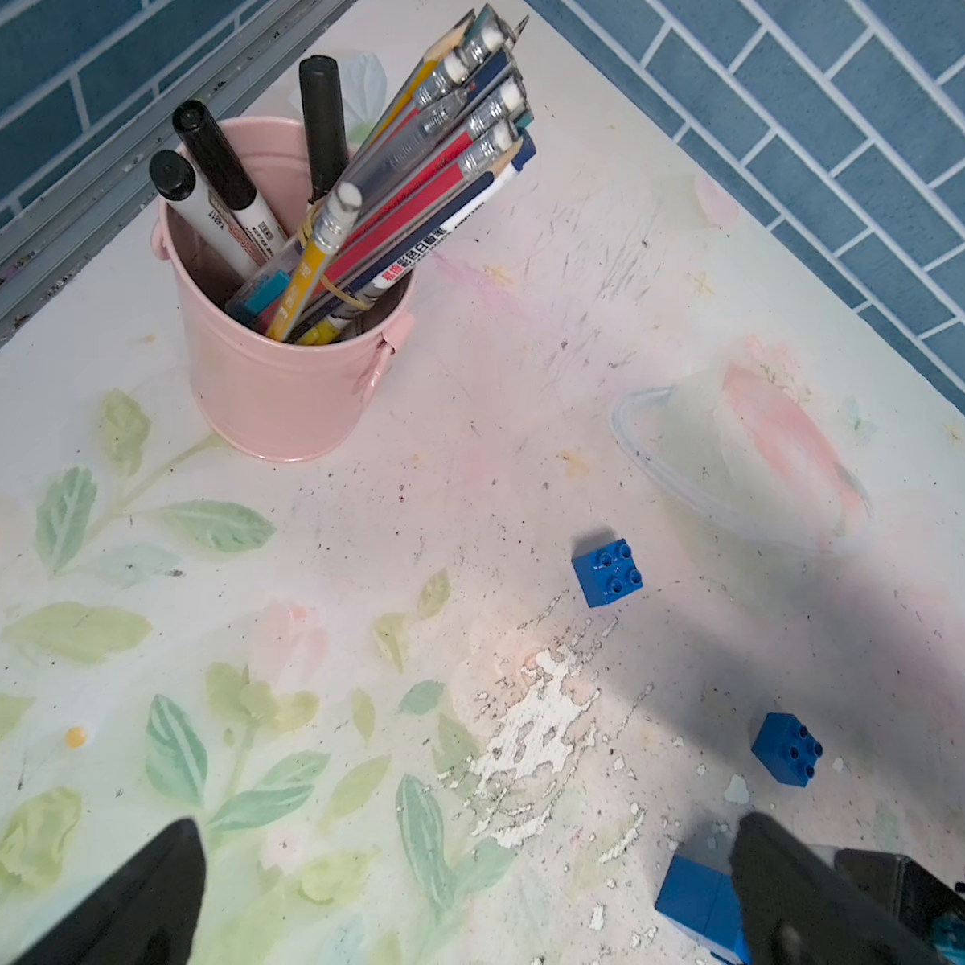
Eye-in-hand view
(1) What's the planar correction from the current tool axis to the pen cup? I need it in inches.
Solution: left: 3 inches; up: 1 inch
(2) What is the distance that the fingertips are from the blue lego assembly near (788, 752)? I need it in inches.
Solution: 14 inches
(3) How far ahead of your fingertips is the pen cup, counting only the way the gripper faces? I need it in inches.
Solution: 6 inches
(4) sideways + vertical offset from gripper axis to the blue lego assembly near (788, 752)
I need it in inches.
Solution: right: 8 inches; down: 8 inches
